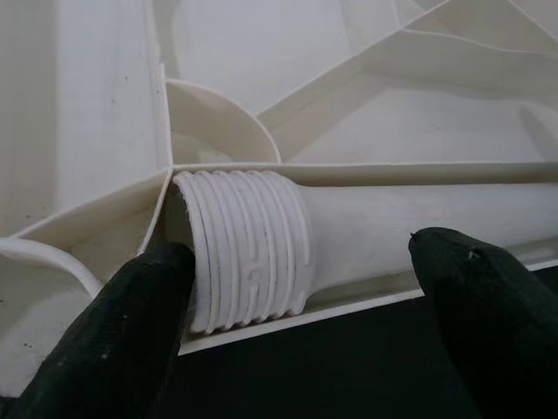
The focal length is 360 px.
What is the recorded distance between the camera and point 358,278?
124mm

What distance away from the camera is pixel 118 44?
0.414 ft

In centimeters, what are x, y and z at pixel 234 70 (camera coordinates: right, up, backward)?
(-1.9, 5.6, -13.9)

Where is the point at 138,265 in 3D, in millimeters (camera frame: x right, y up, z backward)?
(-30, -11, -75)

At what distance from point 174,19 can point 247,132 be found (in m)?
0.05

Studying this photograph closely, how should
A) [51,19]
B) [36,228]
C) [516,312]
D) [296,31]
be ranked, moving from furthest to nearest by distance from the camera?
1. [296,31]
2. [51,19]
3. [36,228]
4. [516,312]

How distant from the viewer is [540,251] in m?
0.17

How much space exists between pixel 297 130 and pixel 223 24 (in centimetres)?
5.3

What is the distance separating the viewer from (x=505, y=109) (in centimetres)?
22.2

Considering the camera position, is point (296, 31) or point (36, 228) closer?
point (36, 228)

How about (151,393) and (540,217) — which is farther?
(540,217)

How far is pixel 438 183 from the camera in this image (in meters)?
0.15

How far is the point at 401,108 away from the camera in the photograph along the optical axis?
179 millimetres

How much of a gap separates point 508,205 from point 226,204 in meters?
0.13

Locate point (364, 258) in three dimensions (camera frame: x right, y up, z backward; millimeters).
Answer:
(27, -15, -120)

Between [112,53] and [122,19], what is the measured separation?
15 mm

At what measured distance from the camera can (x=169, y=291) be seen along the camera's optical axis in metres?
0.08

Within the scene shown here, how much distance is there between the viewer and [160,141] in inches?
4.61

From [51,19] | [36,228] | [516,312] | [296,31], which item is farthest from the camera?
[296,31]

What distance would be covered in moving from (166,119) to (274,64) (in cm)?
5.5

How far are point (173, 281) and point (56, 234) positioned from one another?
43 millimetres

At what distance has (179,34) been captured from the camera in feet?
0.44

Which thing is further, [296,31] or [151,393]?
[296,31]
